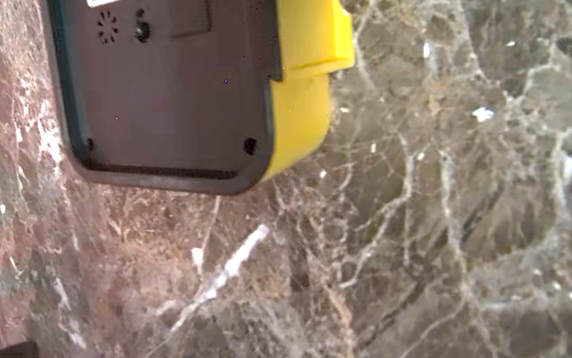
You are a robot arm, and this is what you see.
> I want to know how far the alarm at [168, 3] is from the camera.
13cm
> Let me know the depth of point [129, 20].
14cm
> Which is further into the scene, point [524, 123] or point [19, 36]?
Point [19, 36]
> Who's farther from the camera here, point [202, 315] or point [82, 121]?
Point [202, 315]
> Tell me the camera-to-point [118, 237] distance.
23cm
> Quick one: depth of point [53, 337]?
29cm
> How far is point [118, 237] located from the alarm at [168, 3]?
13cm
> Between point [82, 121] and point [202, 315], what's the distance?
10cm
